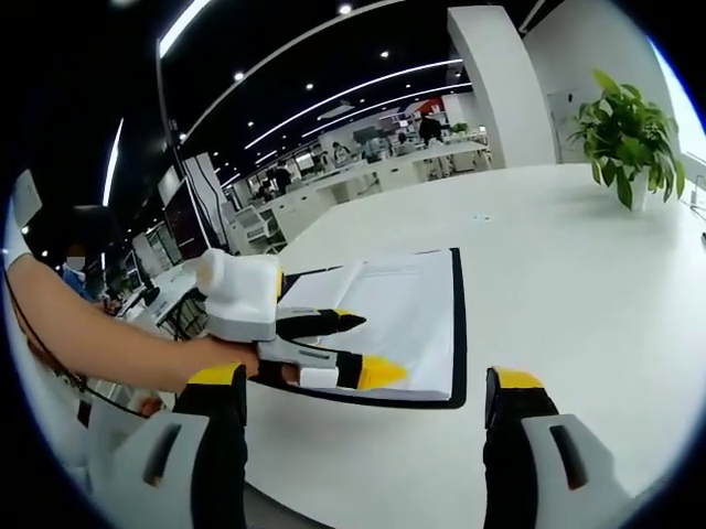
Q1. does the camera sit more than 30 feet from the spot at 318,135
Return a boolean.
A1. false

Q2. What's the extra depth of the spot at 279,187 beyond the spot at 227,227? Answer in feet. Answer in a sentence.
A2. The front-to-back separation from the spot at 227,227 back to the spot at 279,187 is 4.1 feet.

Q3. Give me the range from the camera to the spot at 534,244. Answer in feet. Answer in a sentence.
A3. The camera is separated from the spot at 534,244 by 1.1 feet.

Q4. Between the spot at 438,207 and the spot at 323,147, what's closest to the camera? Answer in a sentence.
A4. Depth-wise, of the spot at 438,207 and the spot at 323,147, the nearer is the spot at 438,207.

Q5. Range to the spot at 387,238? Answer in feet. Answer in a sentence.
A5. The spot at 387,238 appears at a camera distance of 1.9 feet.

